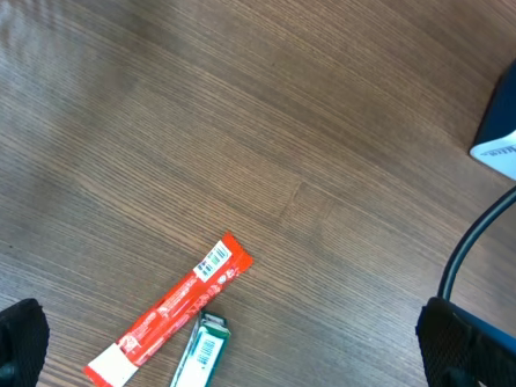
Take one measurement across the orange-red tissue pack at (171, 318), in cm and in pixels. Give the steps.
Actual size ≈ 2.7 cm
Endpoints: (157, 303), (180, 327)
Apparent size = √((180 − 157)² + (327 − 303)²) = 33 px
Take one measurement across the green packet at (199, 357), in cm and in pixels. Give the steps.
Actual size ≈ 2.6 cm
Endpoints: (184, 351), (217, 364)
Apparent size = √((217 − 184)² + (364 − 351)²) = 35 px
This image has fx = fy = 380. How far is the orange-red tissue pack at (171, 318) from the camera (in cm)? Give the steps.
Distance from the camera = focal length × actual size / apparent size = 380 × 2.7 / 33 = 31.1 cm
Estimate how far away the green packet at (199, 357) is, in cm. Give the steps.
Distance from the camera = focal length × actual size / apparent size = 380 × 2.6 / 35 = 28.2 cm
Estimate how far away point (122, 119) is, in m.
0.302
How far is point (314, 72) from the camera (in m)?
0.338
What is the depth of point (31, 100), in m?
0.287
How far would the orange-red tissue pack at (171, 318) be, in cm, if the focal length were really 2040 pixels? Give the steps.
Distance from the camera = focal length × actual size / apparent size = 2040 × 2.7 / 33 = 166.9 cm
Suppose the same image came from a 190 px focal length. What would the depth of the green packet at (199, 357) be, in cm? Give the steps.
Distance from the camera = focal length × actual size / apparent size = 190 × 2.6 / 35 = 14.1 cm
